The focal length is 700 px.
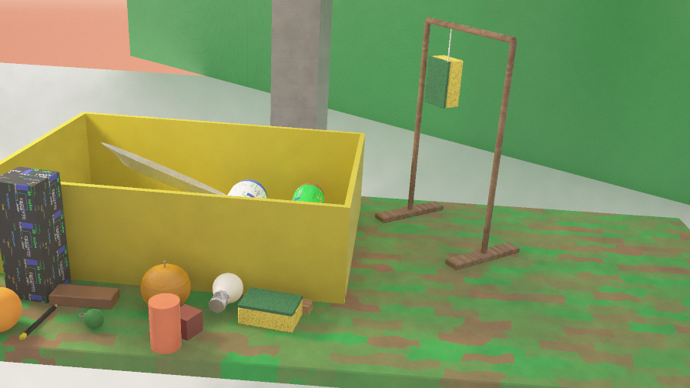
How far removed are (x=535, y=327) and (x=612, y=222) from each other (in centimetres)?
51.4

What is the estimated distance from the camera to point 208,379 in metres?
2.019

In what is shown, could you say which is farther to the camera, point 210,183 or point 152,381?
point 152,381

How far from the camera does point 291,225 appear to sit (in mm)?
1085

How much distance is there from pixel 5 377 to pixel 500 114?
1602 mm

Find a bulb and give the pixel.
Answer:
(226, 292)

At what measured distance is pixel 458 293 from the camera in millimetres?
1179

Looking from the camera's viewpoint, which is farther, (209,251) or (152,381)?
(152,381)

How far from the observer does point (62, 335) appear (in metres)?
1.007

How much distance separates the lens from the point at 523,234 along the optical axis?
141.9cm

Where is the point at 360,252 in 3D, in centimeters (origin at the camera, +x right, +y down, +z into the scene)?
(3.0, 11.0, 130.3)

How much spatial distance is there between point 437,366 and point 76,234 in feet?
1.993

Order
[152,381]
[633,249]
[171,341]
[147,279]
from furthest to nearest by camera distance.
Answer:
[152,381]
[633,249]
[147,279]
[171,341]

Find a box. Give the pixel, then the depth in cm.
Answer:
(33, 233), 104.0 cm

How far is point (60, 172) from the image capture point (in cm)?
137.2

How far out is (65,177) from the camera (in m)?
1.394

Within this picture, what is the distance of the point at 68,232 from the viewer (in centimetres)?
112.3

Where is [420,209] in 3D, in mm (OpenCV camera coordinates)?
(160, 32, 1484)

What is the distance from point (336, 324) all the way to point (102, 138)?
72.2 centimetres

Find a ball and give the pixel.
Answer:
(93, 319)

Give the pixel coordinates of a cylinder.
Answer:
(165, 323)
